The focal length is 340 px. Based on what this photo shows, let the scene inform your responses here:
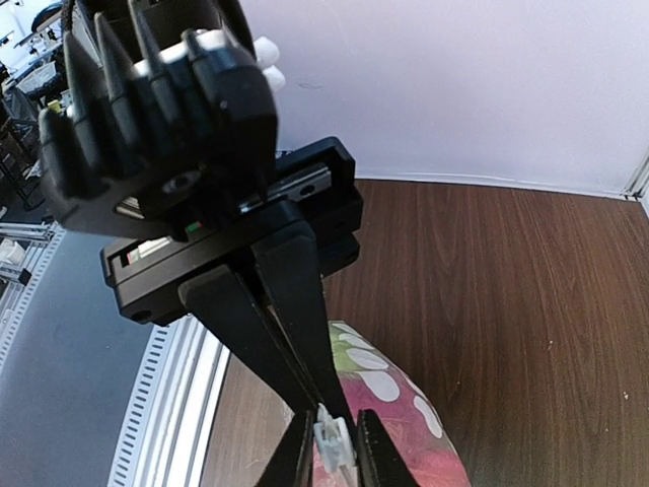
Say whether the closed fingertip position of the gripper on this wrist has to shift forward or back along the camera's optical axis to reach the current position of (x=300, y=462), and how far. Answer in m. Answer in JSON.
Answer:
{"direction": "back", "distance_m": 0.028}

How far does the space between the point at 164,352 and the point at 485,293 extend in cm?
43.9

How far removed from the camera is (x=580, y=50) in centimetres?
37.5

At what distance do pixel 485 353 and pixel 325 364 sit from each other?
1.132 ft

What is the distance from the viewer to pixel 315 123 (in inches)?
22.90

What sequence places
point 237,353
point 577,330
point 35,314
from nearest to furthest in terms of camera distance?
point 237,353 → point 577,330 → point 35,314

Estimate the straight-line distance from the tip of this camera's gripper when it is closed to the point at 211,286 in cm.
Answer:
5.7

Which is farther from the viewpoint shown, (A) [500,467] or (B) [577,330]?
(B) [577,330]

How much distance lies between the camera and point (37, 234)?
583mm

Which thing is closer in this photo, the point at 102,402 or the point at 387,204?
the point at 102,402

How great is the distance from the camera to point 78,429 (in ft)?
1.136

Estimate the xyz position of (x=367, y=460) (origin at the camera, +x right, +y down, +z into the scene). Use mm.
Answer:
(9, 50, 67)

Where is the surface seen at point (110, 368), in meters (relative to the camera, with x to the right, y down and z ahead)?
(-0.317, 0.184, 0.404)

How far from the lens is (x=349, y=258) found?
0.161m

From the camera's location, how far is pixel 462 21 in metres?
0.395

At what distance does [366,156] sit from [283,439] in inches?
23.34

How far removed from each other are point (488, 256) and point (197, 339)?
1.375 feet

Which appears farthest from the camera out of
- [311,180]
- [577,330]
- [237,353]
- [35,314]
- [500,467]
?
[35,314]

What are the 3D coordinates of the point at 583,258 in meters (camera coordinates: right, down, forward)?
(0.390, 0.026, 0.429)

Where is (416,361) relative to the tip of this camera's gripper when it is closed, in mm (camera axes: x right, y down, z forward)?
(101, 87, 289)

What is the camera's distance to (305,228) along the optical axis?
110 millimetres

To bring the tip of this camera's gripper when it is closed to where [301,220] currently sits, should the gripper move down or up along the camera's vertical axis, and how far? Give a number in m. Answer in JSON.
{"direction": "up", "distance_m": 0.061}

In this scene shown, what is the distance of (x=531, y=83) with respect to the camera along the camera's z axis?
1.458ft

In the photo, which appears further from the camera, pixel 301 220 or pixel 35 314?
pixel 35 314

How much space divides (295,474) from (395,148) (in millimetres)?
591

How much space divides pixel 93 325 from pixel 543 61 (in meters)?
0.818

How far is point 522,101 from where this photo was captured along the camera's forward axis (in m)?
0.474
